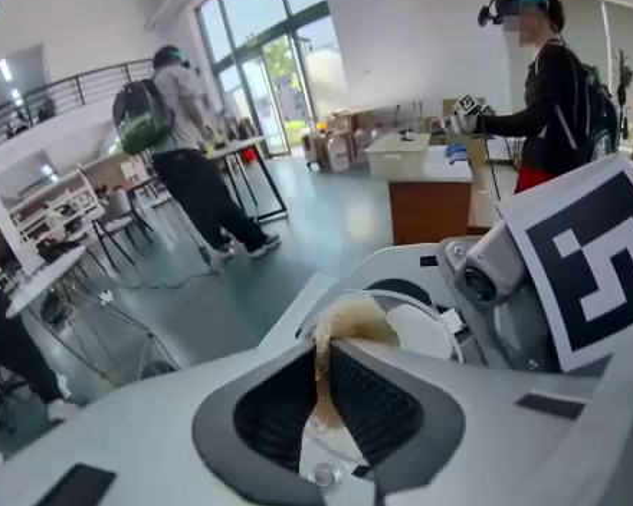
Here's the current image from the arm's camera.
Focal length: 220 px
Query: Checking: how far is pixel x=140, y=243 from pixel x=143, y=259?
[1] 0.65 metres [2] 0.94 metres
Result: 1
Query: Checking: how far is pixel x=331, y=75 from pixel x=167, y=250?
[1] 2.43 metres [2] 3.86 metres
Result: 2
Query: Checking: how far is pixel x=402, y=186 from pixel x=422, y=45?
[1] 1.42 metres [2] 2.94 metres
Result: 2
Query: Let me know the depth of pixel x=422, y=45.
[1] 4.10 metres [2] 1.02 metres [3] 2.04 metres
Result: 3
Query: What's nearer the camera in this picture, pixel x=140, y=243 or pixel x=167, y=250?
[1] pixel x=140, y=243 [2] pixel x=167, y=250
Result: 2
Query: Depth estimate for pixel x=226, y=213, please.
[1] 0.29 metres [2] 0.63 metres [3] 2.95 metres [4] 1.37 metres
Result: 4
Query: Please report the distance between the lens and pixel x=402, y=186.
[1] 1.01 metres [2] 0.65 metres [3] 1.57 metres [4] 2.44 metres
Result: 1
